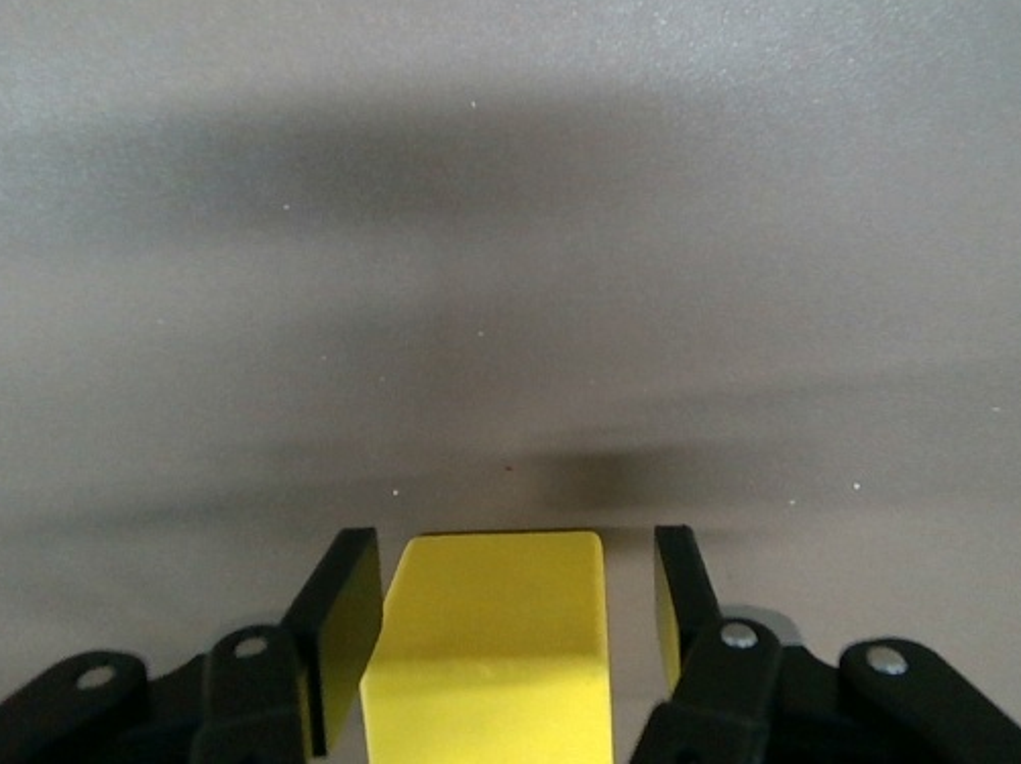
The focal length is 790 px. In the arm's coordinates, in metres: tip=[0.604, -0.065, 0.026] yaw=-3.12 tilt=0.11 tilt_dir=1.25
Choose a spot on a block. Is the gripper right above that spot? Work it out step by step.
Block: at (488, 642)
Spot straight below the gripper: (527, 489)
Error right in the picture ≈ -0.005 m
Error up in the picture ≈ -0.012 m
Picture right, in the arm's axes = (cos(yaw), sin(yaw)) = (cos(-3.12), sin(-3.12)) = (-1.000, -0.022)
Picture up, in the arm's axes = (-sin(yaw), cos(yaw)) = (0.022, -1.000)
Move = error right × picture right + error up × picture up = -0.005 × (-1.000, -0.022) + (-0.012) × (0.022, -1.000) = (0.005, 0.012) m
New position = tip + move = (0.604, -0.065) + (0.005, 0.012) = (0.609, -0.053) m
Distance to move = √(0.005² + 0.012²) = 0.013 m
Lined up (within 0.02 m)? 0.013 < 0.02, so yes
